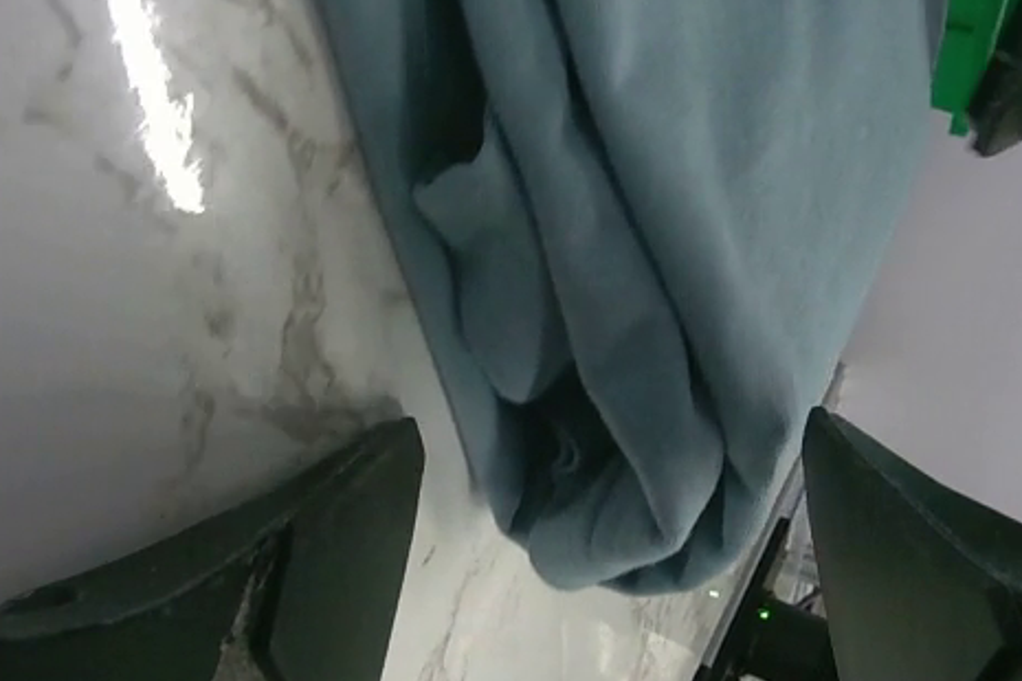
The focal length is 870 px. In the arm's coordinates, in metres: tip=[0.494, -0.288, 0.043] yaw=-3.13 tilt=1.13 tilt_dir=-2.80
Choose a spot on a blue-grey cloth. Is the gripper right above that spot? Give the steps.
Blue-grey cloth: at (631, 18)
Where the gripper would land: (602, 427)
Offset right in the picture ≈ 0.006 m
Offset up in the picture ≈ 0.068 m
Picture right, in the arm's axes = (cos(yaw), sin(yaw)) = (cos(-3.13), sin(-3.13)) = (-1.000, -0.012)
Picture up, in the arm's axes = (-sin(yaw), cos(yaw)) = (0.012, -1.000)
Move = offset right × picture right + offset up × picture up = 0.006 × (-1.000, -0.012) + 0.068 × (0.012, -1.000) = (-0.005, -0.068) m
Goal = tip + move = (0.494, -0.288) + (-0.005, -0.068) = (0.489, -0.356) m
Length of the move = √((-0.005)² + (-0.068)²) = 0.068 m
Lined up (within 0.02 m)? 0.068 ≥ 0.02, so no
